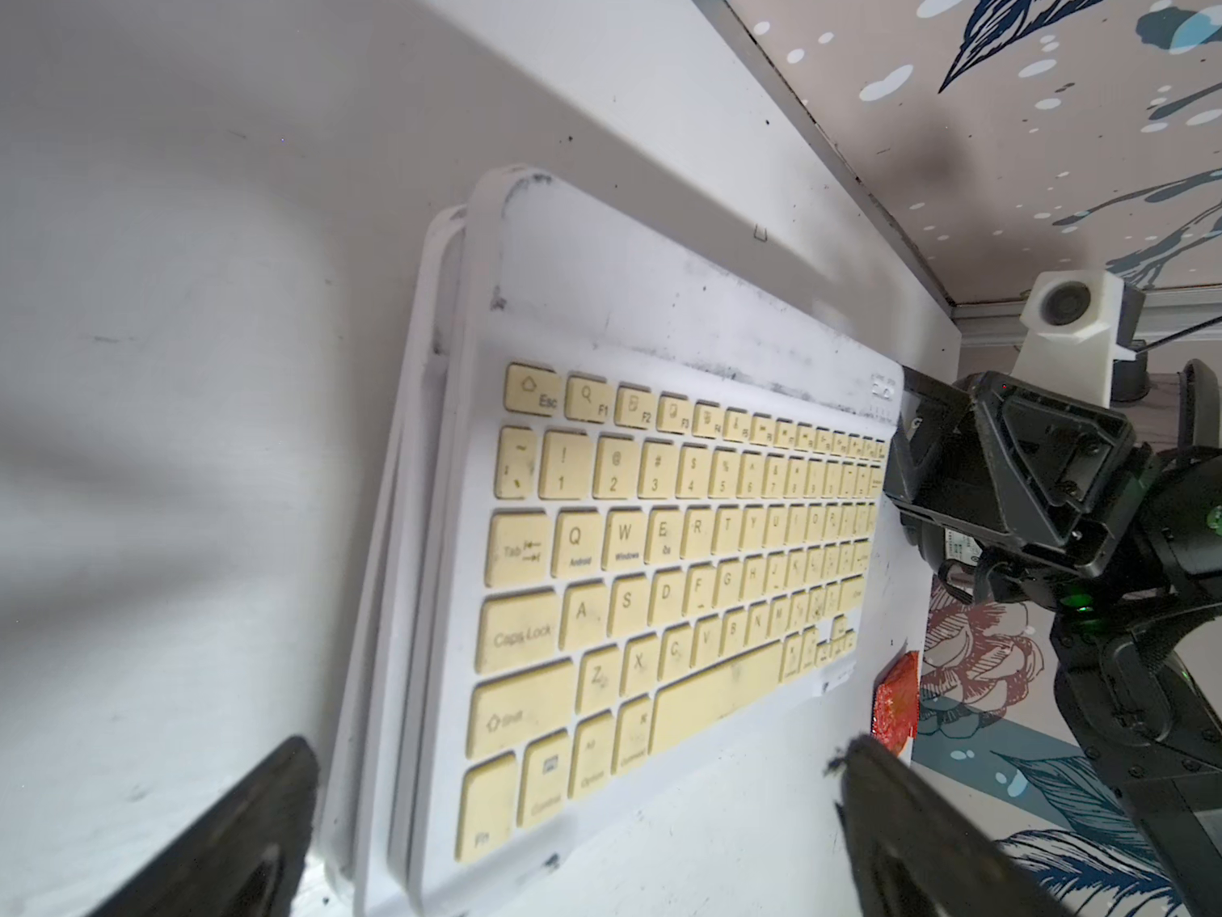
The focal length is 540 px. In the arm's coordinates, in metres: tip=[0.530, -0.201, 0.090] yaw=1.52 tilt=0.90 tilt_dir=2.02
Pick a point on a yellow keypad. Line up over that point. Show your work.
Yellow keypad: at (642, 565)
Where the gripper would land: (484, 705)
Gap right in the picture: about 0.051 m
Gap up in the picture: about 0.018 m
Picture right, in the arm's axes = (cos(yaw), sin(yaw)) = (cos(1.52), sin(1.52)) = (0.051, 0.999)
Picture up, in the arm's axes = (-sin(yaw), cos(yaw)) = (-0.999, 0.051)
Move = gap right * picture right + gap up * picture up = 0.051 * (0.051, 0.999) + 0.018 * (-0.999, 0.051) = (-0.015, 0.052) m
Goal = tip + move = (0.530, -0.201) + (-0.015, 0.052) = (0.515, -0.149) m
Length of the move = sqrt((-0.015)^2 + 0.052^2) = 0.054 m
Lined up to begin with (within 0.02 m)? 0.054 >= 0.02, so no
